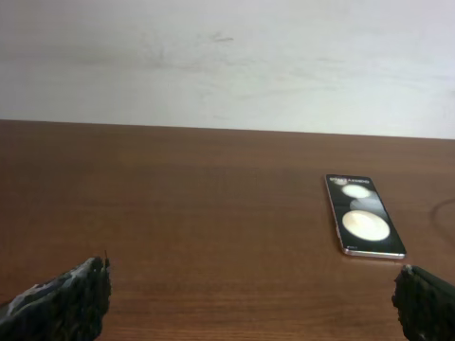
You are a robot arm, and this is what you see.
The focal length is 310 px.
the phone at (367, 232) distance from fingertips (inches) = 12.0
